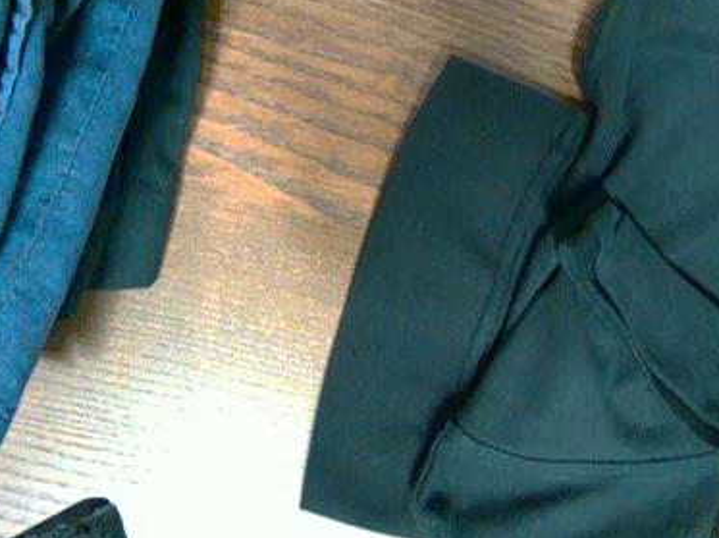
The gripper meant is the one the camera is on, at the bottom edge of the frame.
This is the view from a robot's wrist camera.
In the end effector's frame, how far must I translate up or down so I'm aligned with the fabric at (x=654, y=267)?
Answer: Down 0.039m
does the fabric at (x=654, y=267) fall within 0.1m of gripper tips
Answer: No
